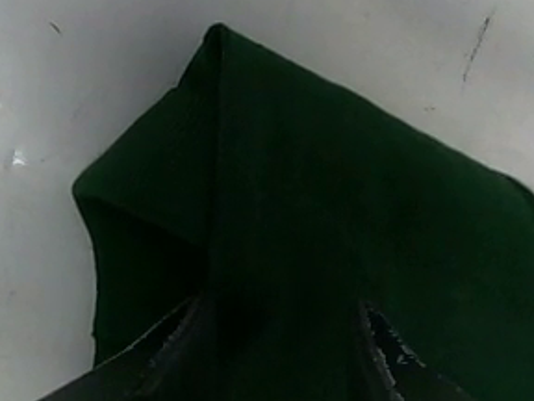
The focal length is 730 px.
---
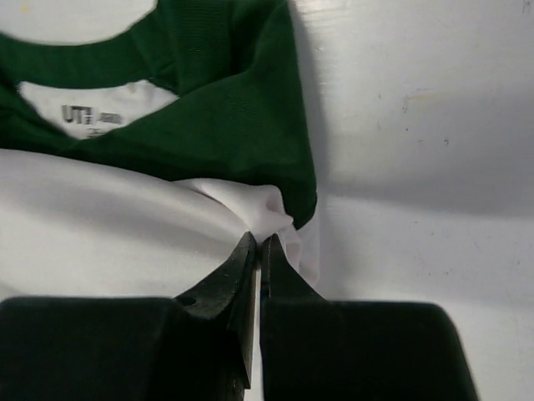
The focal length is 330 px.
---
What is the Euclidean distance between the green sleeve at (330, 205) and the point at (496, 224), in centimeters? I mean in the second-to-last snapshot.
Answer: 4.0 cm
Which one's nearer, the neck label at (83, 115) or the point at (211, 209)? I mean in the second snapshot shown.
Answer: The point at (211, 209)
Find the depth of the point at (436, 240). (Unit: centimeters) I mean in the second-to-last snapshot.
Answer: 16.3 cm
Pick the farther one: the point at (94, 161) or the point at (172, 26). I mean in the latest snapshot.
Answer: The point at (94, 161)
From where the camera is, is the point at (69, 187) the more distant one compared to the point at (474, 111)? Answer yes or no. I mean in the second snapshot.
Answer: Yes
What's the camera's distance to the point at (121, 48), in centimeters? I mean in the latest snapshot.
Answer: 16.3 cm
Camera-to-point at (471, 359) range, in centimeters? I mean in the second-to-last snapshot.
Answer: 17.4 cm
